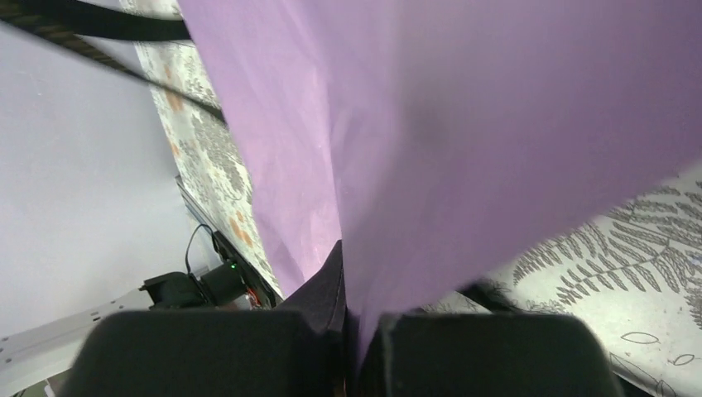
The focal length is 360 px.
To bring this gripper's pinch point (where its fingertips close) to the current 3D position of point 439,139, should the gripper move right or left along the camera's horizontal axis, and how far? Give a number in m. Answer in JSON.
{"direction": "right", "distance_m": 0.042}

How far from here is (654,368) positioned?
0.139 meters

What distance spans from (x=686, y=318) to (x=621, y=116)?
0.245 feet

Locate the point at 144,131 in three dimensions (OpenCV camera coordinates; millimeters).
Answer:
(-406, -137, 687)

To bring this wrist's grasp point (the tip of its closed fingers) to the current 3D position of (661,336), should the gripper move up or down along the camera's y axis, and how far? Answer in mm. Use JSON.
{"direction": "down", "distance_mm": 31}

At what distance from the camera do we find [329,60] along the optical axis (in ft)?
0.667

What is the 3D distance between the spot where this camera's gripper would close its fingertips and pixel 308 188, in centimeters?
10.1

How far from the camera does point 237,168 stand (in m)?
0.423

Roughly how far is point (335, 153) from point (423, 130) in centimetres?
6.2

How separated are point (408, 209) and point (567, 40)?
0.104m

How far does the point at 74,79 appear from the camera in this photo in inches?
22.80

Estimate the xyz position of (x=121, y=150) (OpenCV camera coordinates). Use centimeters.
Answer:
(-44.3, -9.9, 67.5)

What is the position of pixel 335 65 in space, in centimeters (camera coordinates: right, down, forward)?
(-1.1, -7.7, 20.1)

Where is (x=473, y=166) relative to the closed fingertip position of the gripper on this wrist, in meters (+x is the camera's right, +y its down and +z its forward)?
(0.055, -0.035, 0.013)

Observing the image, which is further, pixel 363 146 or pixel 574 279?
pixel 363 146

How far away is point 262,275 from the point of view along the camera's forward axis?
54.2 centimetres

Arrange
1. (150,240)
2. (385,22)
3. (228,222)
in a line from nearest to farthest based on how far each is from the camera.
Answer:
(385,22)
(228,222)
(150,240)

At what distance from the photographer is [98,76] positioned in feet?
1.959

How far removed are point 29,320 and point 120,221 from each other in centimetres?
25.2

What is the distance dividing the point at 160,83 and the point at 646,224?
0.608m

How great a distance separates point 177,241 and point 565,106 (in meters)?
0.879

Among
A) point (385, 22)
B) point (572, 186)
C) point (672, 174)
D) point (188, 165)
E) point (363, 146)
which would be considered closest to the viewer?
point (672, 174)

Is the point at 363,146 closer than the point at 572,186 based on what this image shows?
No

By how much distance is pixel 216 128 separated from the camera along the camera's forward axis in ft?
1.390

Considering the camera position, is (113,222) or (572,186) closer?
(572,186)

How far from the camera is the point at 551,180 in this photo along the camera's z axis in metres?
0.140

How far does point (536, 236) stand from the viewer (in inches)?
6.12
